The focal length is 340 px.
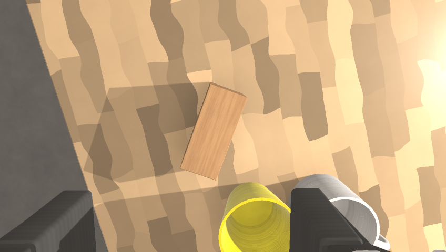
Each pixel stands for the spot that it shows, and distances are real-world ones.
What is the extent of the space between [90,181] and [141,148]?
0.080 metres

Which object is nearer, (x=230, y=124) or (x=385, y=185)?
(x=230, y=124)

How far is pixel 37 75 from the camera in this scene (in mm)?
1106

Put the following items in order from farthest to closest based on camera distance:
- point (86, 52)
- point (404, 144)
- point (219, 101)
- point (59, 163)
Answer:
point (59, 163) > point (404, 144) > point (86, 52) > point (219, 101)

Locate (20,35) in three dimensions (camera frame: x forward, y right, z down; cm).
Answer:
(108.4, -65.0, -28.9)

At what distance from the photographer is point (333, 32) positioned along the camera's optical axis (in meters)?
0.418

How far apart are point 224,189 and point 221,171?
0.024 metres

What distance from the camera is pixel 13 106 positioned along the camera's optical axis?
112.0 cm

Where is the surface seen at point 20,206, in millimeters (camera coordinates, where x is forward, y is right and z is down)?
(1178, -705, 281)

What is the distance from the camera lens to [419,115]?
44.0 centimetres

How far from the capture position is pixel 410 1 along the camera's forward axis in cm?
41.5

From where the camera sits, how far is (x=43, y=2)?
1.313 feet

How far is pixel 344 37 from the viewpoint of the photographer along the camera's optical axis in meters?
0.420

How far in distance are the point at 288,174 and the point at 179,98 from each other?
0.571 ft

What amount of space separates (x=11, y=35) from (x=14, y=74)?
123 mm

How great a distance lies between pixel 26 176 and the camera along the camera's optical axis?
1.161 metres

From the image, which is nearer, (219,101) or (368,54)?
(219,101)
